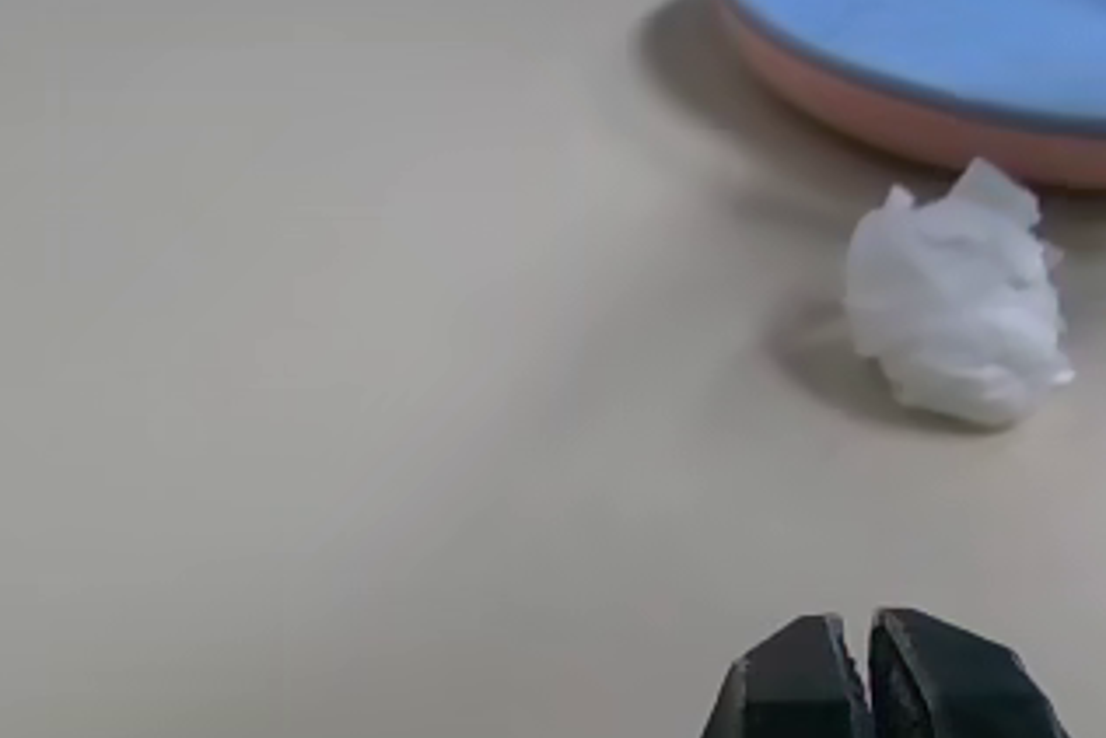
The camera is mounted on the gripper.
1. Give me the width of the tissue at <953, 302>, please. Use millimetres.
45 millimetres
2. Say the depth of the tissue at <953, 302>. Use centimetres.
28.9 centimetres
